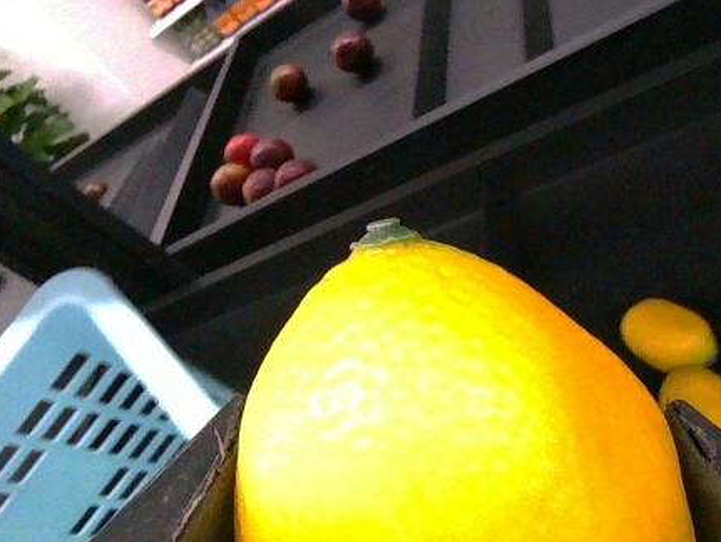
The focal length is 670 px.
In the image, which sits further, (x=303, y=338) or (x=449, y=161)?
(x=449, y=161)

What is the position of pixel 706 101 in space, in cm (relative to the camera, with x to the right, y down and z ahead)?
(35.3, -17.4, 65.4)

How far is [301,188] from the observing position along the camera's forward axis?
3.187 feet

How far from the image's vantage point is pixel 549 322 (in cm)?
8.3

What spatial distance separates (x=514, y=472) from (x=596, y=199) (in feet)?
2.242

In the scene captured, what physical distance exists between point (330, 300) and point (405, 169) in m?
0.836

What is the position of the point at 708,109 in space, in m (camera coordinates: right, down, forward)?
(0.358, -0.167, 0.660)

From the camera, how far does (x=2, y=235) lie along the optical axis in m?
1.025

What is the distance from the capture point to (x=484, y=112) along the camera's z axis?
0.821 meters

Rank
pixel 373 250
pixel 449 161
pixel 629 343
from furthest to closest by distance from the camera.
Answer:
pixel 449 161 > pixel 629 343 > pixel 373 250

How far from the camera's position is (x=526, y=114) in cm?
80.9

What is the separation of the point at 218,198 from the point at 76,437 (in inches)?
33.02

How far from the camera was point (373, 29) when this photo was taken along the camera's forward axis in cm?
125.5

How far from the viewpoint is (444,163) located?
0.878m

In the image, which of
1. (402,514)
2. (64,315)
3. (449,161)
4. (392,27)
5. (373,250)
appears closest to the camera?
(402,514)

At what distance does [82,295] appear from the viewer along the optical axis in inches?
12.82

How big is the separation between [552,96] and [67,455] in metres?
0.644

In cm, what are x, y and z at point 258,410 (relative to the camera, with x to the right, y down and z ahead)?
(-1.3, 1.7, 8.4)

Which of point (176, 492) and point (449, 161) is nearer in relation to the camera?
point (176, 492)

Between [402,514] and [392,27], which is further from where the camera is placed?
[392,27]

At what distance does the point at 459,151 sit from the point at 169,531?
0.832 m

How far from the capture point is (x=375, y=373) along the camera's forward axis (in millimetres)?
76

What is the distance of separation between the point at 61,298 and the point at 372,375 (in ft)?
0.955
